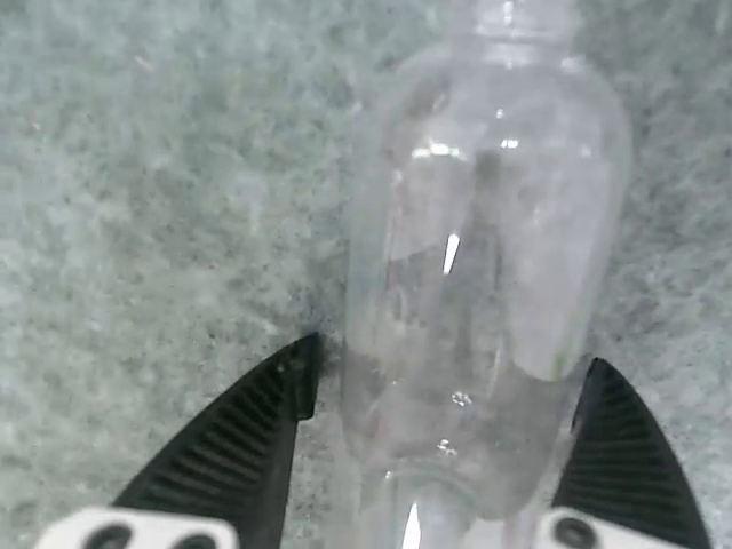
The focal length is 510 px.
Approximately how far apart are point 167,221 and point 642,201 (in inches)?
3.92

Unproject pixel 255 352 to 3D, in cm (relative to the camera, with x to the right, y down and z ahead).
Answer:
(-2.8, 1.8, 12.1)

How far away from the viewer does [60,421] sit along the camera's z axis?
0.422 feet

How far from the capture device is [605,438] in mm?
97

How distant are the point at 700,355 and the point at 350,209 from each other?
0.289ft

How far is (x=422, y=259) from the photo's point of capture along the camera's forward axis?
108 mm

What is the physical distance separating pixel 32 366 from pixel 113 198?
0.05 meters

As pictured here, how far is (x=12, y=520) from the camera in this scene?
141 mm

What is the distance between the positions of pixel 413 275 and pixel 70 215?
0.07 m

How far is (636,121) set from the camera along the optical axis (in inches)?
4.03

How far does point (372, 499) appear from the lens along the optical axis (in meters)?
0.13

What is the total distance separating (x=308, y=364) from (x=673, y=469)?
0.233 feet

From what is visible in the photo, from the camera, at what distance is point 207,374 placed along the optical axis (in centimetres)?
12.3

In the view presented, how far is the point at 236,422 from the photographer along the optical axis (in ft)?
0.33

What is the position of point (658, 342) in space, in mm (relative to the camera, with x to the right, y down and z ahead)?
(65, 15, 119)

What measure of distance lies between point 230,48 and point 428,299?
0.06 m

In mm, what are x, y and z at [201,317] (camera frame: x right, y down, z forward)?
(-40, 10, 118)

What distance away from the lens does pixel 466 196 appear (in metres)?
0.10
